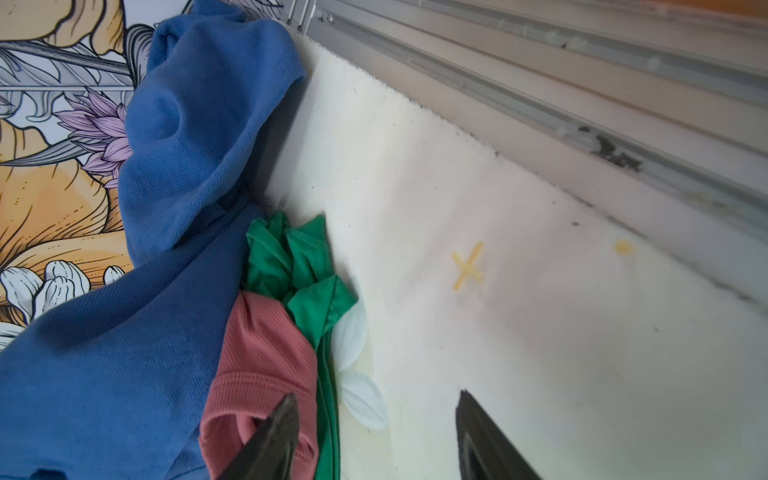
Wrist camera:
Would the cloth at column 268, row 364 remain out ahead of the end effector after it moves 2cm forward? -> yes
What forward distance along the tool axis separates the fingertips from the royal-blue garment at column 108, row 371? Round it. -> roughly 3cm
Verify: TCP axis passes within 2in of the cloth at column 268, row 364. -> no
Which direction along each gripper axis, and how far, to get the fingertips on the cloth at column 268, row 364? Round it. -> left: 6cm, then down: 4cm, then forward: 5cm
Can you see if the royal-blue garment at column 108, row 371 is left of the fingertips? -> yes
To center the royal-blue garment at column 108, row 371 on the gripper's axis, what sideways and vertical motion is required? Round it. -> left: 13cm, then down: 2cm
